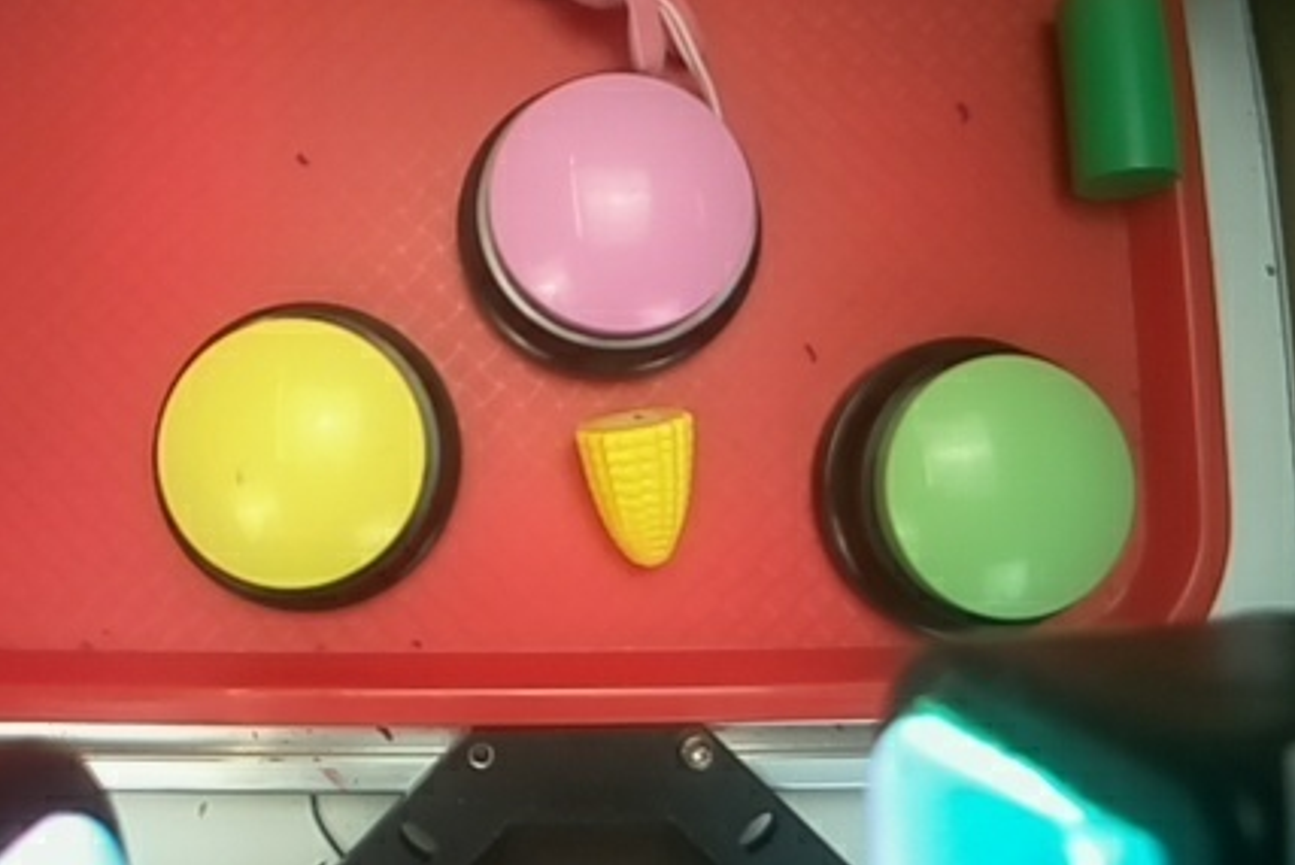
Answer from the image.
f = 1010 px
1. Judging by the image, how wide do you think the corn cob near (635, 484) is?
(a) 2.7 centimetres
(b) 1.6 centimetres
a
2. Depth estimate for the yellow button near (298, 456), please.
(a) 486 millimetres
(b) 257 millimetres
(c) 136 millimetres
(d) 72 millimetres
b
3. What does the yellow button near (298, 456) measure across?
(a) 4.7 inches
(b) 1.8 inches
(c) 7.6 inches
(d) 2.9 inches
d
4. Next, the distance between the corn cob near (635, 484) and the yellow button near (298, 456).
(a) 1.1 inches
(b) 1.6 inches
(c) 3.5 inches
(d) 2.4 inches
c
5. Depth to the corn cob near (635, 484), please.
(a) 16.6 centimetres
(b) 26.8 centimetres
b
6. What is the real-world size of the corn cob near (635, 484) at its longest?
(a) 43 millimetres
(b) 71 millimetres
a
